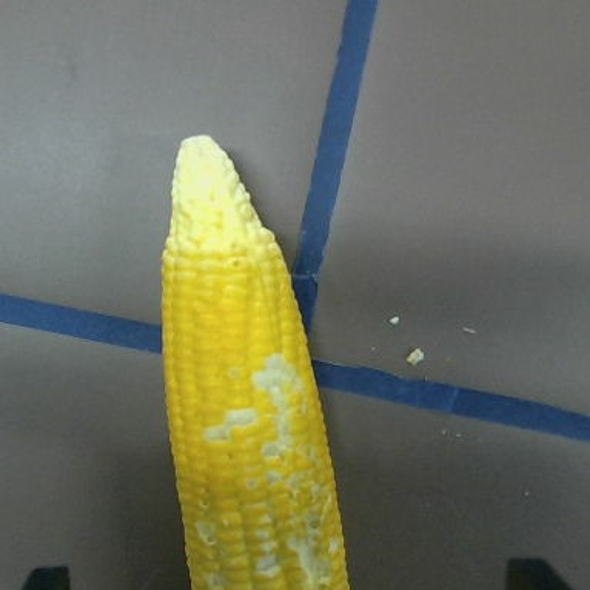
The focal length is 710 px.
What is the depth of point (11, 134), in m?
0.242
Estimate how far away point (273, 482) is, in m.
0.207
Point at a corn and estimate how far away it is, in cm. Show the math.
Position in the image: (264, 547)
Opposite edges: (170, 426), (319, 406)
Apparent span = √((319 − 170)² + (426 − 406)²) = 150 px
True span ≈ 4.6 cm
Depth = focal length × true span / apparent span = 710 × 4.6 / 150 = 21.8 cm
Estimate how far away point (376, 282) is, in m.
0.245
